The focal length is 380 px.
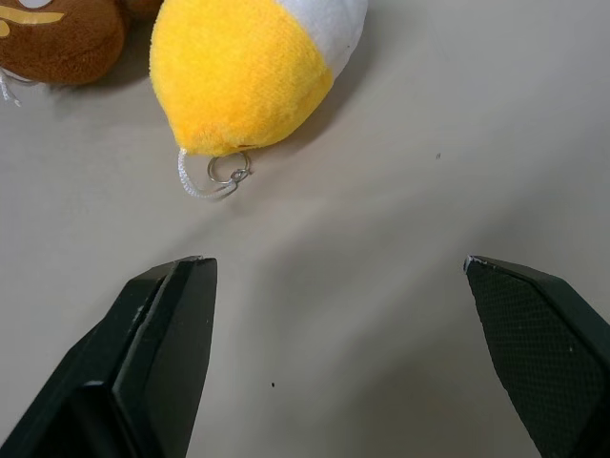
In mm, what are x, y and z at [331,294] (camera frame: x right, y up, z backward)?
(10, -23, -132)

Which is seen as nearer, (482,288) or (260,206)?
(482,288)

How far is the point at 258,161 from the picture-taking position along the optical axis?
0.507 feet

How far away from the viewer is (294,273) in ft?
0.450

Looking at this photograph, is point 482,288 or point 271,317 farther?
point 271,317

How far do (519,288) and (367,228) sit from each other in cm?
6.5

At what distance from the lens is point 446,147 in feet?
0.475

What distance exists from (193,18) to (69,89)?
0.103 meters

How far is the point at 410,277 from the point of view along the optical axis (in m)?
0.129

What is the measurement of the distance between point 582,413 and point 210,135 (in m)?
0.116

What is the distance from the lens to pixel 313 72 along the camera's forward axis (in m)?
0.124

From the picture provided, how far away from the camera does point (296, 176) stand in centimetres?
15.1

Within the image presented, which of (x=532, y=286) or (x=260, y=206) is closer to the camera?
(x=532, y=286)

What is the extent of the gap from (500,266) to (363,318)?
5.1 cm

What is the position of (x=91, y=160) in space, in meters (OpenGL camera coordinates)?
(-0.096, 0.031, -0.168)

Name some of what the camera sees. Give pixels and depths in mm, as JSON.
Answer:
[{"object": "egg toy", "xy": [243, 67], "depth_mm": 115}]

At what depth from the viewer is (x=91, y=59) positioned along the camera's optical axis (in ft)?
0.505

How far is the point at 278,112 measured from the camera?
123 millimetres
